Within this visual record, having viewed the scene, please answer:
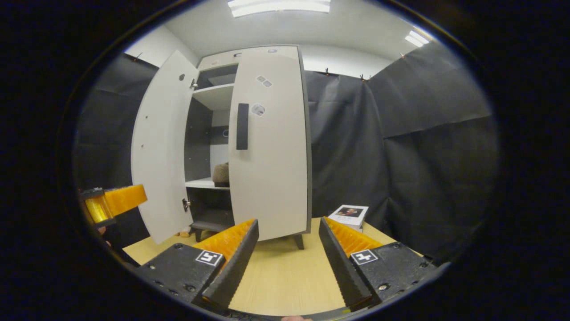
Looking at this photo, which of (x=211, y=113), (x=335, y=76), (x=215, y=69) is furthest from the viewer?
(x=335, y=76)

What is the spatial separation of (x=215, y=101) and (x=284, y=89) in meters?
0.389

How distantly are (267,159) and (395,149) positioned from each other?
102.8cm

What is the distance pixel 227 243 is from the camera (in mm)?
91

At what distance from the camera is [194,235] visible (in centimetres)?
52.2

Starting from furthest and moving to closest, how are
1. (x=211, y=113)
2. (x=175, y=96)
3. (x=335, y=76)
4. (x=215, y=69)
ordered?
(x=335, y=76)
(x=211, y=113)
(x=215, y=69)
(x=175, y=96)

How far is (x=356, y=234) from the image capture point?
0.315ft

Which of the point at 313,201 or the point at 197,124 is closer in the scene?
the point at 197,124

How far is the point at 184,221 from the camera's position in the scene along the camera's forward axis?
1.342 feet

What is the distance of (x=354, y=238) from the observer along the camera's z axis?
91mm

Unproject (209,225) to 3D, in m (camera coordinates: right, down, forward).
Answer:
(-0.304, 0.280, 0.458)

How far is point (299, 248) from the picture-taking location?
0.467 metres

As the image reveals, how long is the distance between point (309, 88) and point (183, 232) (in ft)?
4.662

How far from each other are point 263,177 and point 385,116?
3.648ft

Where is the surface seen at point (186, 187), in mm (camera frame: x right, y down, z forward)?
(-410, 109, 479)

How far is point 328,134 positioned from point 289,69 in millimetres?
683

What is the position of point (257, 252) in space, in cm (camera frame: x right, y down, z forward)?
(-11.1, 39.5, 45.3)

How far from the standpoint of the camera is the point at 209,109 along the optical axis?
682mm

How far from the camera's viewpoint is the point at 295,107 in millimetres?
461

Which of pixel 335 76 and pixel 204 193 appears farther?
pixel 335 76

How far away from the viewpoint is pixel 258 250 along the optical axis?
464mm

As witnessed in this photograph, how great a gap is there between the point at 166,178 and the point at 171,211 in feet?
0.442

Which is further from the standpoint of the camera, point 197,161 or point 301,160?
point 197,161
